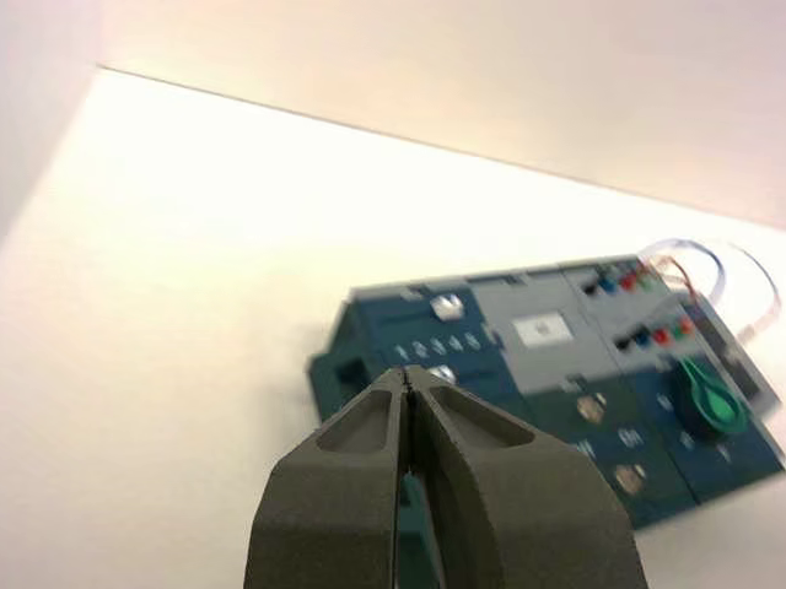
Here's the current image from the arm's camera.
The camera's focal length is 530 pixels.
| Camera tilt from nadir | 38 deg |
